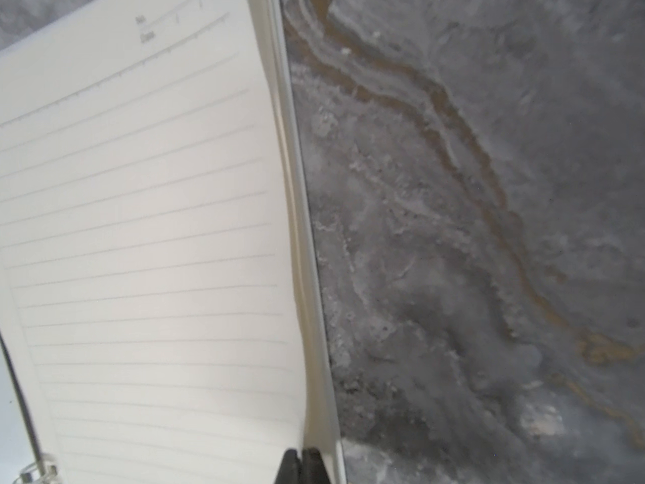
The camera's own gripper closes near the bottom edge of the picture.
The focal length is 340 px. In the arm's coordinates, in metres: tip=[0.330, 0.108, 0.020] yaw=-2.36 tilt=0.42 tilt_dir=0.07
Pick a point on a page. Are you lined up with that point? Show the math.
Page: pixel (114, 133)
Going straight down, the gripper lands at: (320, 439)
Offset right in the picture ≈ -0.071 m
Offset up in the picture ≈ 0.089 m
Picture right, in the arm's axes = (cos(yaw), sin(yaw)) = (cos(-2.36), sin(-2.36)) = (-0.710, -0.704)
Picture up, in the arm's axes = (-sin(yaw), cos(yaw)) = (0.704, -0.710)
Move = offset right * picture right + offset up * picture up = -0.071 * (-0.710, -0.704) + 0.089 * (0.704, -0.710) = (0.113, -0.013) m
New position = tip + move = (0.330, 0.108) + (0.113, -0.013) = (0.443, 0.095) m
Length of the move = sqrt(0.113^2 + (-0.013)^2) = 0.114 m
Lined up (within 0.02 m)? 0.114 >= 0.02, so no
